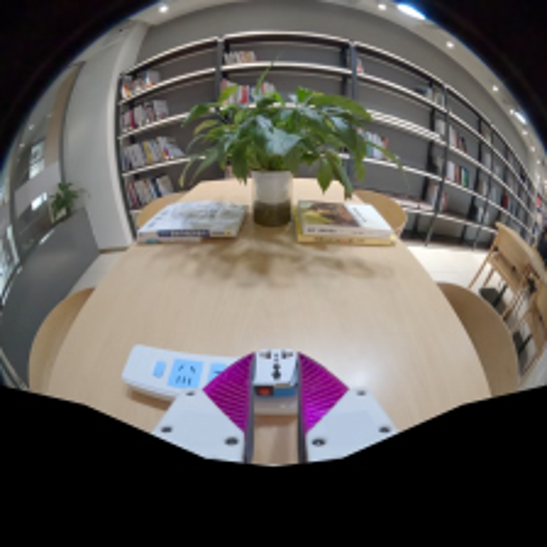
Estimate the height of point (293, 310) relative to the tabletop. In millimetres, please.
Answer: Around 0 mm.
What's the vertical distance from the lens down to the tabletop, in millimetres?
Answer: Around 218 mm.
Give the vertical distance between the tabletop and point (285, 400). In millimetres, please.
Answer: Around 32 mm.
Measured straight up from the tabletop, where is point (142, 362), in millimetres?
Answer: Around 32 mm.
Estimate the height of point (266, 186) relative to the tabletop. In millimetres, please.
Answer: Around 96 mm.
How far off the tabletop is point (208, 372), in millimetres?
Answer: Around 32 mm.
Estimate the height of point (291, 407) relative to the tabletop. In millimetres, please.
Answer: Around 29 mm.
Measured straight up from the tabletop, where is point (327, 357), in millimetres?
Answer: Around 0 mm.
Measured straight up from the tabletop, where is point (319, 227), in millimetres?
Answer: Around 35 mm.
